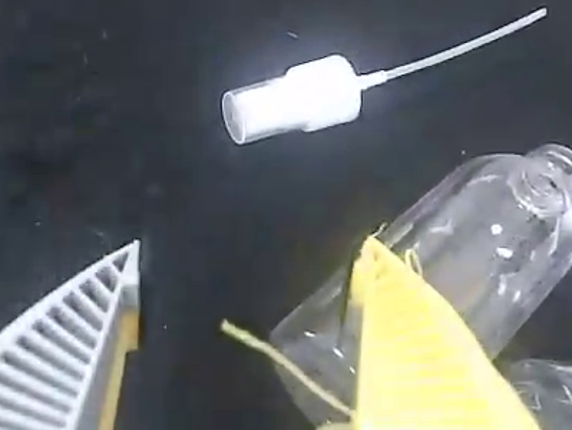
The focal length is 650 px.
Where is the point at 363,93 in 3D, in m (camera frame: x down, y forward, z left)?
(-0.046, 0.250, -0.029)

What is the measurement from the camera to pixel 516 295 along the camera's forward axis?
0.183 metres

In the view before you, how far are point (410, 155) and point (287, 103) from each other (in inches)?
2.08

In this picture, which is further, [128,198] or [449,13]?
[449,13]

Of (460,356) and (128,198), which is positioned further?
(128,198)

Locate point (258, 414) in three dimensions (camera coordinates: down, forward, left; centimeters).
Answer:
(5.4, 17.9, 0.8)

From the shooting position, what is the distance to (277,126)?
0.717 feet

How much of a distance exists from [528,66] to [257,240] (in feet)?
0.497

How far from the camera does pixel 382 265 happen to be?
0.132 m

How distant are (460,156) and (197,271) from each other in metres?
0.111

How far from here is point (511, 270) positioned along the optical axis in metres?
0.184

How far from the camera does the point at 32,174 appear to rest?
197 millimetres

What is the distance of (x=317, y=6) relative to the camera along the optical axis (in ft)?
0.884

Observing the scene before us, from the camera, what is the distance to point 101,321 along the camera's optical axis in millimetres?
105

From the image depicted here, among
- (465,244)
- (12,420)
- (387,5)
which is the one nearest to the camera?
(12,420)

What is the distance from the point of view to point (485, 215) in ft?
0.623

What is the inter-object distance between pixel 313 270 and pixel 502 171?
0.063 m
